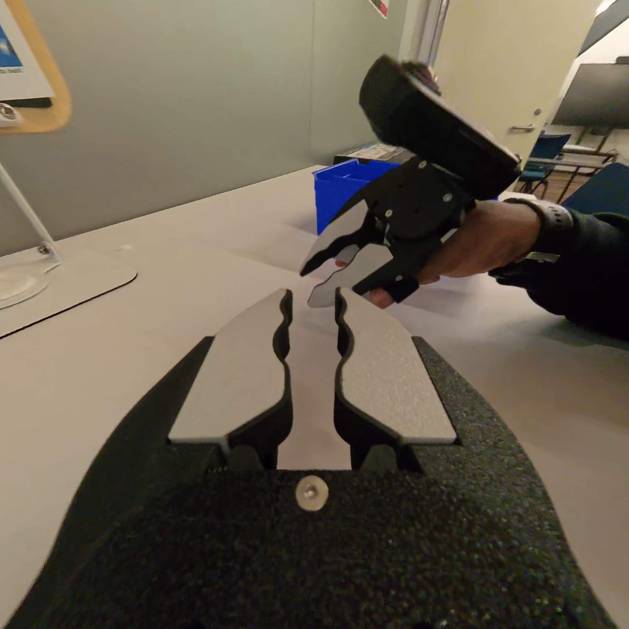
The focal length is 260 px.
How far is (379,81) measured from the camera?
0.13m

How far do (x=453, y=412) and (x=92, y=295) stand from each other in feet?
1.19

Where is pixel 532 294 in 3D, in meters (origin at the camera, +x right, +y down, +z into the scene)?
(0.226, -0.021, 0.273)

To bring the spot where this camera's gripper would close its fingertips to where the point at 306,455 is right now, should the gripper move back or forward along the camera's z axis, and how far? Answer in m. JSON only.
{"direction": "forward", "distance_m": 0.029}

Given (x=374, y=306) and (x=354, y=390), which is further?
(x=374, y=306)

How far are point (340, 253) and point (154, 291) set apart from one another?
0.22m

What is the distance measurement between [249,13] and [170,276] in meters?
0.67

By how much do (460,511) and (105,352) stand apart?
0.28 meters

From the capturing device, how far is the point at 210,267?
363 millimetres

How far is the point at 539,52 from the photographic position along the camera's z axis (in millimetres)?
1840

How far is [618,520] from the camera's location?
15.4 centimetres

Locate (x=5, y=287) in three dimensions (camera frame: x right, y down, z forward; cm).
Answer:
(-32.8, -2.8, 28.0)

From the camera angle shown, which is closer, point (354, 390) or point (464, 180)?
point (354, 390)

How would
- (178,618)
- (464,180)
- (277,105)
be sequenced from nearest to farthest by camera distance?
1. (178,618)
2. (464,180)
3. (277,105)

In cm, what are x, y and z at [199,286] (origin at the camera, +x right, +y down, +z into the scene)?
(-14.1, -3.4, 32.2)

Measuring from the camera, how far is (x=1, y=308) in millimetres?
264

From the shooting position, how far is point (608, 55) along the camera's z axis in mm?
3748

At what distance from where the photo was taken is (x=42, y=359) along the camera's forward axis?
222 mm

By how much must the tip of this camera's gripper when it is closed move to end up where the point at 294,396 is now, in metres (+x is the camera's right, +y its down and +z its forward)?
(-0.016, 0.074, 0.064)

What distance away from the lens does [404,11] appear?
4.638 feet

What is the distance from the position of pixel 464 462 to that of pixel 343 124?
4.601ft

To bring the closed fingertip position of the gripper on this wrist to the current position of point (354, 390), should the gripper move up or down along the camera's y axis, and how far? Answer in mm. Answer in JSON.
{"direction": "down", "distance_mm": 31}

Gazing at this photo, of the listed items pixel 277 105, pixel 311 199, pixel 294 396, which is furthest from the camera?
pixel 277 105

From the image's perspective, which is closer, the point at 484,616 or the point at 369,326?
the point at 484,616

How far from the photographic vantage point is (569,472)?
17.4 cm

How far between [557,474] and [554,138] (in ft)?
12.85

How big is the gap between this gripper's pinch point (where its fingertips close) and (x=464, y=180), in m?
0.13
